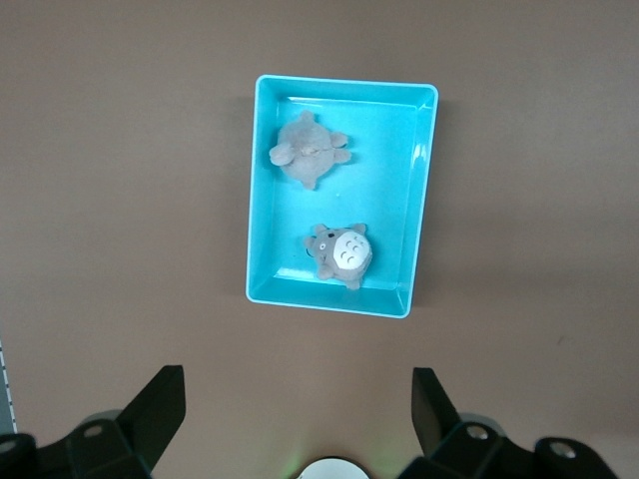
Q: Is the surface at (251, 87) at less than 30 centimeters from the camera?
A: no
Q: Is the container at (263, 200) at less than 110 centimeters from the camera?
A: yes
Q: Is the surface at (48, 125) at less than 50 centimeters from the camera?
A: no
